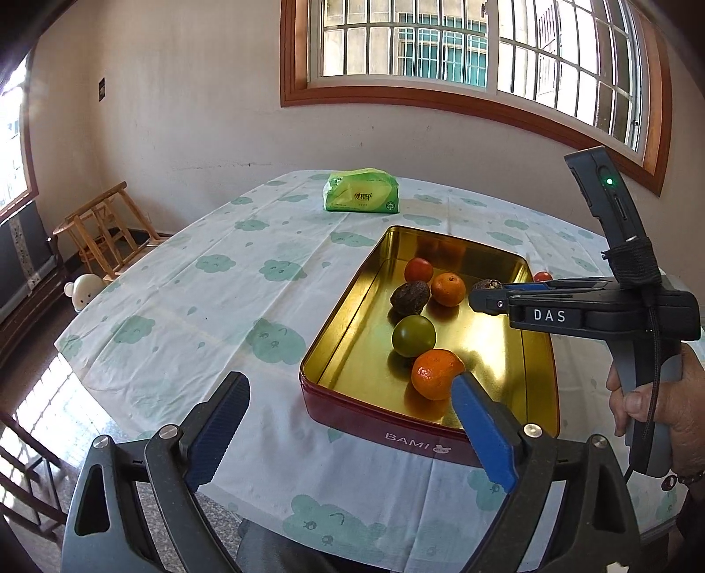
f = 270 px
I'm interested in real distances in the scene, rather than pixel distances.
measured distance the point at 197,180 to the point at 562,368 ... 158.3 centimeters.
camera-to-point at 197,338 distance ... 23.7 centimeters.
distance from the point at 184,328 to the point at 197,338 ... 2.6 centimeters.
